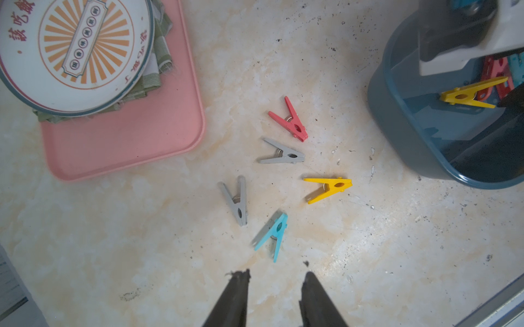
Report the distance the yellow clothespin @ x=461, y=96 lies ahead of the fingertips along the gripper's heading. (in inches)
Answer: 6.0 inches
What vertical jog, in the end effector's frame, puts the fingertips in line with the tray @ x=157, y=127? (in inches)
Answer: 1.1 inches up
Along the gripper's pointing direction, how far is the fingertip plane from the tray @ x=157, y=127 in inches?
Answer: 7.0 inches
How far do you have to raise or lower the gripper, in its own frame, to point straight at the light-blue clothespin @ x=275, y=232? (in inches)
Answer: 2.7 inches down
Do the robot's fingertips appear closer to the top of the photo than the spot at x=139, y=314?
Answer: yes
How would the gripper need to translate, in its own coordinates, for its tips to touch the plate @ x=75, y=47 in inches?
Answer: 9.6 inches to the left, then 4.6 inches up, then 8.4 inches forward
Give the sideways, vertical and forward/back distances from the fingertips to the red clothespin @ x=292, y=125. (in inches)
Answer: 1.2 inches to the right, then 1.4 inches up, then 6.2 inches forward
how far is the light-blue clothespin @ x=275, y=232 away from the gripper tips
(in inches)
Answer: 4.8 inches
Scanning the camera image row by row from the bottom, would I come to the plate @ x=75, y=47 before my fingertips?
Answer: no
